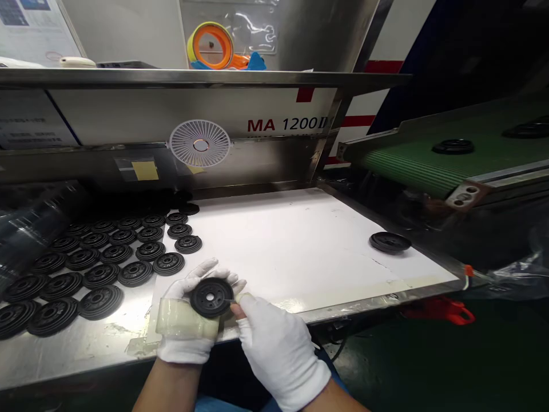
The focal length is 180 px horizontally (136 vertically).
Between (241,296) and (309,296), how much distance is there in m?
0.14

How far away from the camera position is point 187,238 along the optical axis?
15.43 inches

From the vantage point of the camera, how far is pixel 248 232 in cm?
46.1

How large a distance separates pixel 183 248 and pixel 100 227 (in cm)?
25.6

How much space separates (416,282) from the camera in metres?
0.41

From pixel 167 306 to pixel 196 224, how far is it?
288 millimetres

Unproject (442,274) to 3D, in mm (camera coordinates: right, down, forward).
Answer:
(315, 177, 444)

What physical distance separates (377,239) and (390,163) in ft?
0.80

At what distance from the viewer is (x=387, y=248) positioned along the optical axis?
0.47 m

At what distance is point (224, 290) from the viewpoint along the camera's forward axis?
273mm

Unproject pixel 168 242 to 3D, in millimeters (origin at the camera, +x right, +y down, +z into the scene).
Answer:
(-260, 118, 395)

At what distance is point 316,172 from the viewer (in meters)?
0.79

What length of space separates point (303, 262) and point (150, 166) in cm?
57.1

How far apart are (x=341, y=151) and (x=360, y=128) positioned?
36.6 centimetres

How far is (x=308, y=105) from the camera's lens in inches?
25.77

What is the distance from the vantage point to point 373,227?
550 mm

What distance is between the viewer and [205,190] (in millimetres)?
729

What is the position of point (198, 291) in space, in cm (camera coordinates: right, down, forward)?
(-11.4, 16.9, 25.2)

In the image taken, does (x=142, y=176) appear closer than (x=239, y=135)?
Yes
